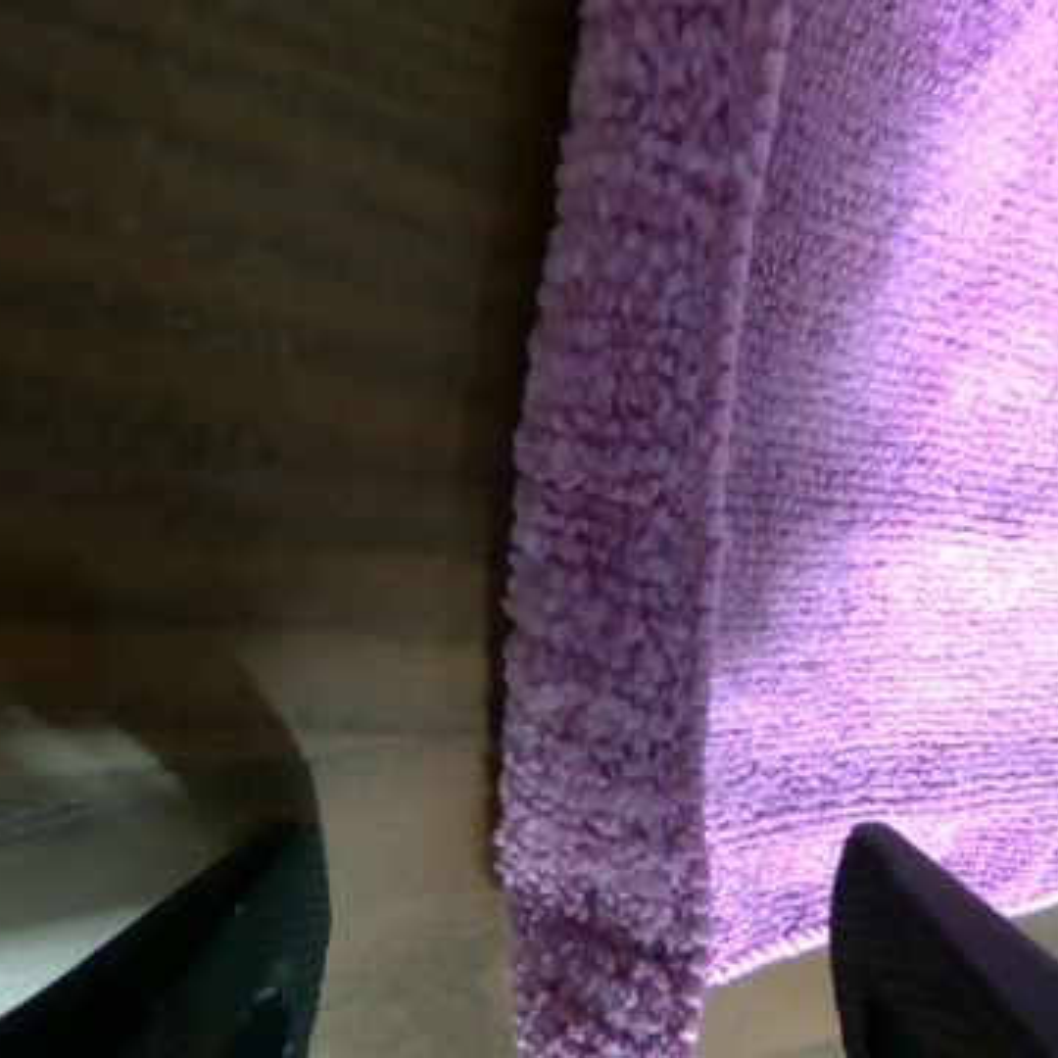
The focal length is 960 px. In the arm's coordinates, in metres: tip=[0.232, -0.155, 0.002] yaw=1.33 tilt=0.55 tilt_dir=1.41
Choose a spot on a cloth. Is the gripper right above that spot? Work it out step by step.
Cloth: at (1012, 430)
Spot straight below the gripper: (562, 868)
Offset right in the picture ≈ 0.075 m
Offset up in the picture ≈ 0.032 m
Picture right, in the arm's axes = (cos(yaw), sin(yaw)) = (cos(1.33), sin(1.33)) = (0.238, 0.971)
Picture up, in the arm's axes = (-sin(yaw), cos(yaw)) = (-0.971, 0.238)
Move = offset right × picture right + offset up × picture up = 0.075 × (0.238, 0.971) + 0.032 × (-0.971, 0.238) = (-0.013, 0.080) m
New position = tip + move = (0.232, -0.155) + (-0.013, 0.080) = (0.219, -0.075) m
Length of the move = √((-0.013)² + 0.080²) = 0.081 m
Lined up (within 0.02 m)? 0.081 ≥ 0.02, so no
